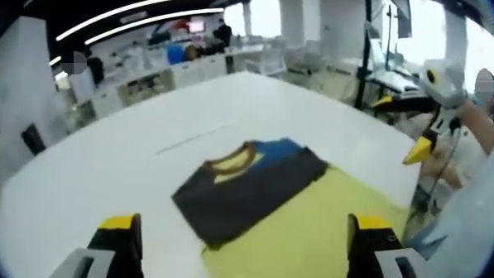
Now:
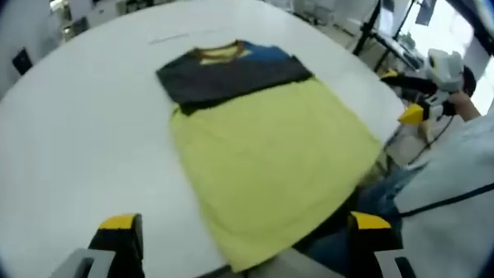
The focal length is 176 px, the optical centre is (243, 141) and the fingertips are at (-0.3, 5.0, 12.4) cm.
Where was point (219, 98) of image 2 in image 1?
[243, 226]
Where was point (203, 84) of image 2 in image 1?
[224, 211]
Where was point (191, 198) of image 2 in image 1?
out of view
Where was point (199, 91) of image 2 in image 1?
[222, 221]
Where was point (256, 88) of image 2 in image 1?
[278, 204]
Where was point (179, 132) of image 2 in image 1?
[212, 270]
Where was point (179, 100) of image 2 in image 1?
[203, 234]
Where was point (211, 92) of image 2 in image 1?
[234, 220]
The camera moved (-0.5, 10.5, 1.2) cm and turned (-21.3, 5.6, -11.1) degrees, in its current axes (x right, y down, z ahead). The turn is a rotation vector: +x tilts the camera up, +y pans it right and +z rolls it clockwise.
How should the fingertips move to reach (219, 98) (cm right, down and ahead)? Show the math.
In image 1: (243, 226)
Lens distortion: too large to triangulate
Depth ≈ 29.6 cm
Right of the camera ≈ -4.1 cm
Down from the camera ≈ -7.4 cm
From the fingertips = (right, down, depth) - fingertips = (-4.1, -7.4, 29.6) - (-0.3, 5.0, 12.4) = (-3.8, -12.4, 17.2) cm
Between the fingers? no
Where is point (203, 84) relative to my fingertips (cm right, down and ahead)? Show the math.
In image 1: (224, 211)
Lens distortion: too large to triangulate
Depth ≈ 31.3 cm
Right of the camera ≈ -7.5 cm
Down from the camera ≈ -10.6 cm
From the fingertips = (right, down, depth) - fingertips = (-7.5, -10.6, 31.3) - (-0.3, 5.0, 12.4) = (-7.2, -15.6, 18.9) cm
Between the fingers? no
